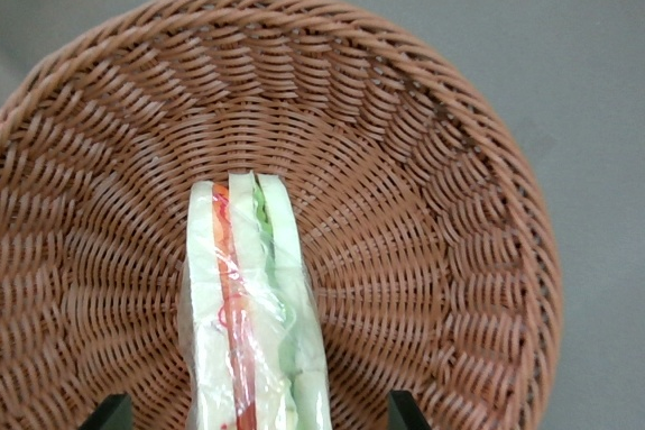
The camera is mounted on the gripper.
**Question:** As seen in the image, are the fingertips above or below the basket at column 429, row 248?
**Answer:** Below.

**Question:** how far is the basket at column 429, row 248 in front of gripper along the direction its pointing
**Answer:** 8.5 centimetres.

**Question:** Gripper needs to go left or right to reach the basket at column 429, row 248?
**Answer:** Right.

